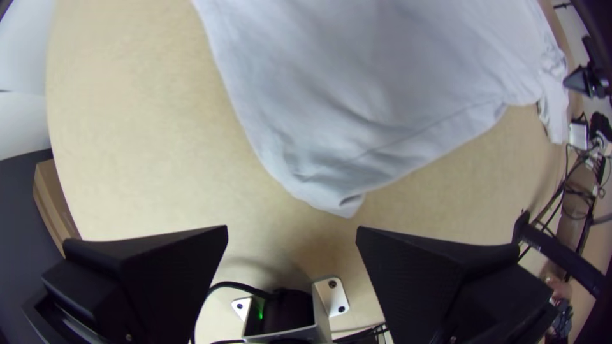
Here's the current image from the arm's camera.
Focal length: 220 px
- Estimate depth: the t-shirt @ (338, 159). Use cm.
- 16.9 centimeters
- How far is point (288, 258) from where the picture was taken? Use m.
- 0.189 meters
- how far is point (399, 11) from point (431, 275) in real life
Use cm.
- 20.4 centimeters
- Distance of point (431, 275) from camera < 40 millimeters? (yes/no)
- no
